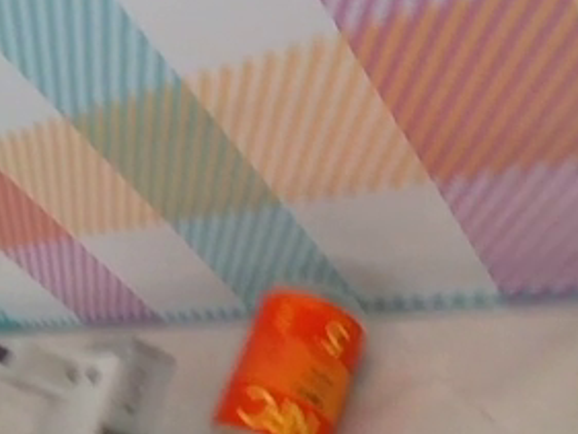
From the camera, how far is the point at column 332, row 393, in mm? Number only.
388
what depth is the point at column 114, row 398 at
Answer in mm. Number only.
325
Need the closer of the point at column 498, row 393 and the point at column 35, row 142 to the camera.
point at column 498, row 393
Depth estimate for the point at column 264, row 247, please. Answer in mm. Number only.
466
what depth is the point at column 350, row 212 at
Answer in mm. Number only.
415
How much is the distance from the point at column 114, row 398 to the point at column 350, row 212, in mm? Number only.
156
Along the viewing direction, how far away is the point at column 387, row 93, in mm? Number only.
343
